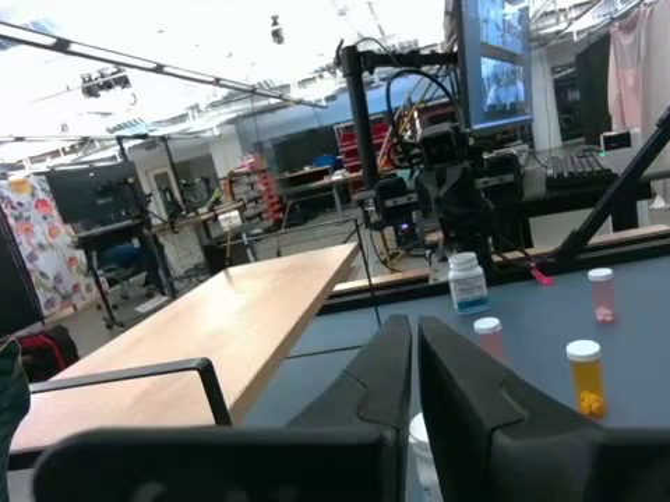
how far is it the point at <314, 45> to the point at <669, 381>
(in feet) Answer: 14.6 ft
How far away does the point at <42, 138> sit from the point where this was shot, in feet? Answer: 14.3 ft
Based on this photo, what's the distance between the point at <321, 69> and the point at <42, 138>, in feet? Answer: 8.7 ft
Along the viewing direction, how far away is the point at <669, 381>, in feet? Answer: 1.0 ft
